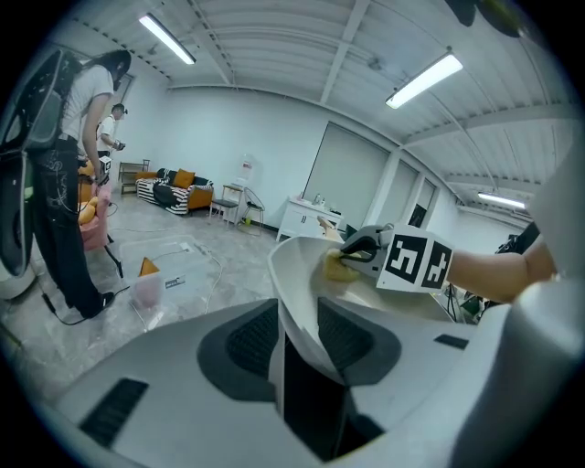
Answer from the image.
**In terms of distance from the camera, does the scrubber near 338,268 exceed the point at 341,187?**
no

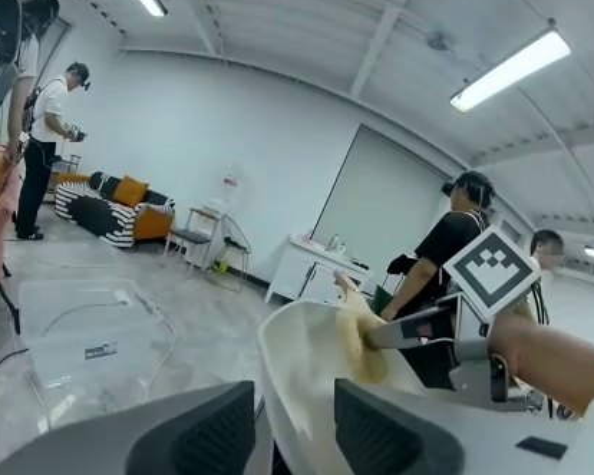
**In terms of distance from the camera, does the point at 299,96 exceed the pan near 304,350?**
yes

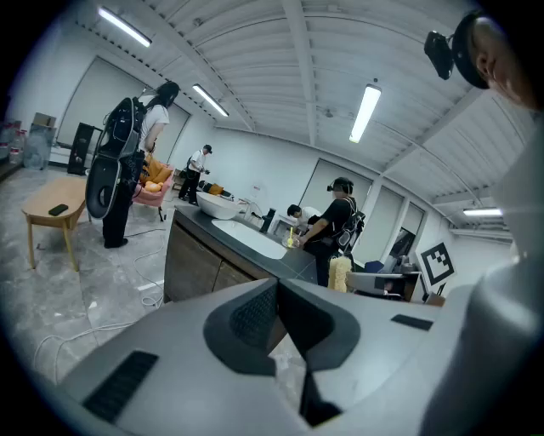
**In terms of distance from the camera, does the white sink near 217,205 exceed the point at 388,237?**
no

